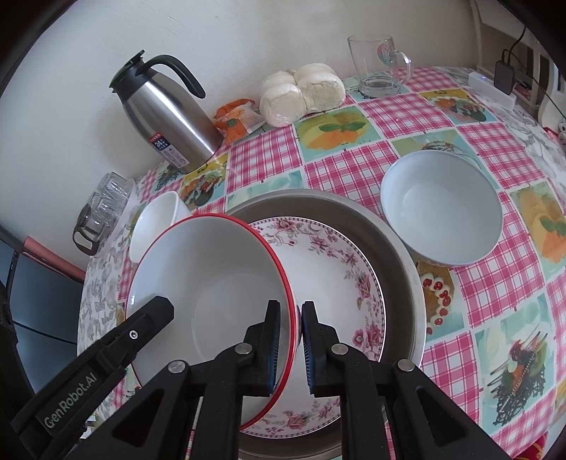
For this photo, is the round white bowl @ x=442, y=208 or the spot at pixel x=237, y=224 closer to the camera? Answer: The spot at pixel x=237, y=224
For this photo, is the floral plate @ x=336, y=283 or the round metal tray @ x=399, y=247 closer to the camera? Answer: The round metal tray
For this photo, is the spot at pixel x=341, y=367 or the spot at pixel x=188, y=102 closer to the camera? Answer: The spot at pixel x=341, y=367
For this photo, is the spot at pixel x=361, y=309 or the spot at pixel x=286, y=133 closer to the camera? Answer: The spot at pixel x=361, y=309
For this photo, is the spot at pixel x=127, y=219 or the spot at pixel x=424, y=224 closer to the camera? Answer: The spot at pixel x=424, y=224
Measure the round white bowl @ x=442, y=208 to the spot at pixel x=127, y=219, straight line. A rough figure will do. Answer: 25 inches
